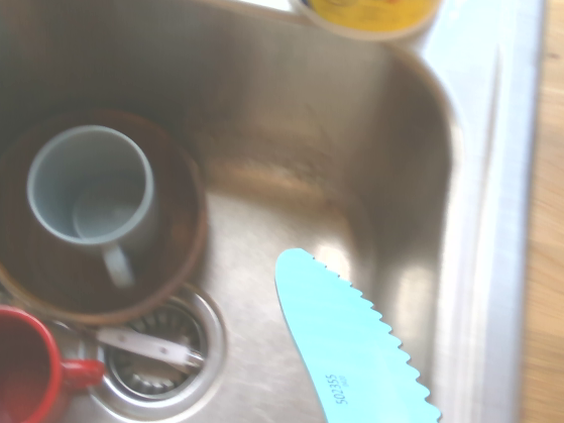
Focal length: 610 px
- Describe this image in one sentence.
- A metal sink seen from above holds a pale mug in a brown round dish, a red mug and a white-handled utensil near the drain, with a turquoise serrated blade-like piece reaching in from the bottom edge.
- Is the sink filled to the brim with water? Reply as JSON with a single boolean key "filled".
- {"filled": false}
- how far apart the drain seen at (151, 363) and the surface at (48, 11)
Use centimetres. Reply in plain English.
- distance from the drain seen at (151, 363) to the surface at (48, 11) is roughly 26.9 cm
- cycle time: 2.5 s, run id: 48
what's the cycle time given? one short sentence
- The cycle time is 2.5 s.
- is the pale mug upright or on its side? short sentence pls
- The pale mug is upright.
- Quick one: depth of the drain seen at (151, 363) in centimetres? Reply in plain English.
- The drain seen at (151, 363) is at a depth of 47.9 cm.
- How far are the surface at (227, 3) and the surface at (101, 134) from each other in centimetres? Reply in plain English.
- distance from the surface at (227, 3) to the surface at (101, 134) is roughly 14.9 cm
